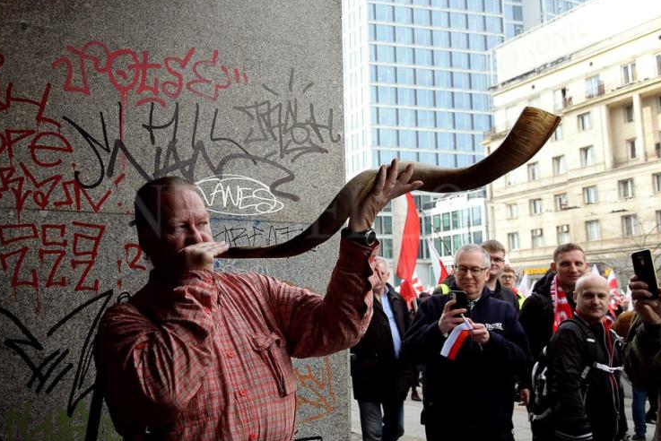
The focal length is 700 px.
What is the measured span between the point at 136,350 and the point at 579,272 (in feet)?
15.0

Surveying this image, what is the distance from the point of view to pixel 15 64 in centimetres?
377

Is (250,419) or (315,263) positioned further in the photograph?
(315,263)

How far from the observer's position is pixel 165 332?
6.87 feet

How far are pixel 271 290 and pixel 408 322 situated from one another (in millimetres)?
4458

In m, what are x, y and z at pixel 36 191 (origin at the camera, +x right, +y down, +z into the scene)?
(-1.56, -0.16, 3.73)

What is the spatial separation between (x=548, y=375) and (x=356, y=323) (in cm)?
258

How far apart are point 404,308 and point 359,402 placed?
104 cm

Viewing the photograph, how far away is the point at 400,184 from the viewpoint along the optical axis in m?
2.17

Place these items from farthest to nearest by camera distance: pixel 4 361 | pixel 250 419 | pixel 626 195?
pixel 626 195
pixel 4 361
pixel 250 419

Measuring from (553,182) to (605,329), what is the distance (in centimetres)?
5610

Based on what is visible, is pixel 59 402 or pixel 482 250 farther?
pixel 482 250

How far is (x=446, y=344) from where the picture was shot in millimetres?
4452

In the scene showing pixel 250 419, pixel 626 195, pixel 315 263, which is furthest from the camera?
pixel 626 195

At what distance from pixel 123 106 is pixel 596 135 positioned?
5517cm

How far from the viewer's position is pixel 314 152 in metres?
4.48

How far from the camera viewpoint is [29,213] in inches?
146

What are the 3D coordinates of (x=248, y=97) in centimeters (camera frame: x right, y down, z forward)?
(-51, -77, 436)

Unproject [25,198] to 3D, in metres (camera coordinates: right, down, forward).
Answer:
(-1.61, -0.12, 3.71)

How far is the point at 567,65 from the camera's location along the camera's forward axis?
56973mm

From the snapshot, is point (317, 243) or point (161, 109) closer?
point (317, 243)

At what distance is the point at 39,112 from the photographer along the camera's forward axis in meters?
3.80

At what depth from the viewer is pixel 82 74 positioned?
3926 millimetres
